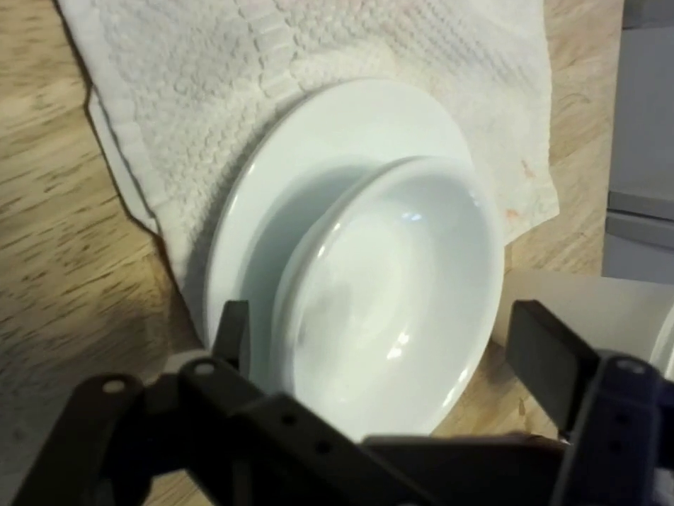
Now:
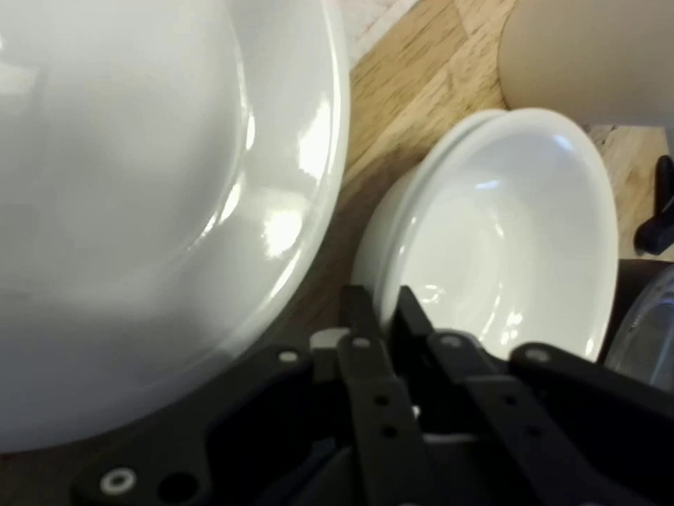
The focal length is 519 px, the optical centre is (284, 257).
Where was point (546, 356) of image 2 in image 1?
on the gripper
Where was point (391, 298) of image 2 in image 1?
moved
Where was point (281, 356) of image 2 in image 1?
on the gripper
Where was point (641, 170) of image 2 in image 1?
hidden
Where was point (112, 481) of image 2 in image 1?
on the gripper
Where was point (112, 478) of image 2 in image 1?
on the gripper
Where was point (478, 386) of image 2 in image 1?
on the gripper
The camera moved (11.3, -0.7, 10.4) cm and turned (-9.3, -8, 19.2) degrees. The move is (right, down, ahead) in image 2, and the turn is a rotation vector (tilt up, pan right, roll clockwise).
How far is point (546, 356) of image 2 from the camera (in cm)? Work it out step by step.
Match in image 1: it moves with the camera, so can't triangulate
Estimated depth ≈ 11.8 cm
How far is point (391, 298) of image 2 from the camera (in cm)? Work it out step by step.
Match in image 1: it moved, so can't triangulate
Estimated depth ≈ 15.4 cm
